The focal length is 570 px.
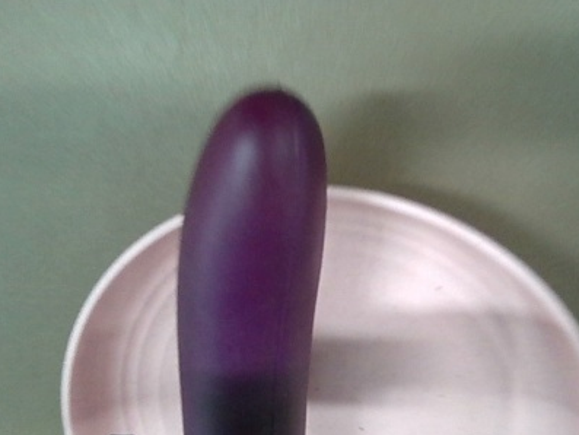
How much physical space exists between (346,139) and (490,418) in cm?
11.1

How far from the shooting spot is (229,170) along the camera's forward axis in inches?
5.09

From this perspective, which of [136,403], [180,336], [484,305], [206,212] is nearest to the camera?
[206,212]

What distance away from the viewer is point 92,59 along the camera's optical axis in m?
0.205

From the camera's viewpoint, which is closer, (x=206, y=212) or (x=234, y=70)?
(x=206, y=212)

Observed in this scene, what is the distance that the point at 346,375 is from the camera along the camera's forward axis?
204 millimetres

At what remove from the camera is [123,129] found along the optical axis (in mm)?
209

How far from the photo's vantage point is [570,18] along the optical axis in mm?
166

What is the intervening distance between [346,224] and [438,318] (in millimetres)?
46

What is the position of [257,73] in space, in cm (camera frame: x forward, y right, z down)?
(19.3, -1.0, -4.7)

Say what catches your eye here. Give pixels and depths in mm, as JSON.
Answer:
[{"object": "pink plate", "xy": [452, 386], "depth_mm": 194}, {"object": "long purple eggplant", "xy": [248, 355], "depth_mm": 148}]

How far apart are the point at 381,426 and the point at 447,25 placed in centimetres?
14.2

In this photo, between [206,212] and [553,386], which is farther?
[553,386]

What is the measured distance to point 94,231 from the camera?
22.3 centimetres

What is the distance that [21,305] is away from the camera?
0.789 ft

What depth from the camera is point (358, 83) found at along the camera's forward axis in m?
0.186

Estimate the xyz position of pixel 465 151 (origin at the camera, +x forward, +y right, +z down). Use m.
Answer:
(0.182, 0.058, -0.022)

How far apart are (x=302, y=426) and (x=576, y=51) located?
142mm
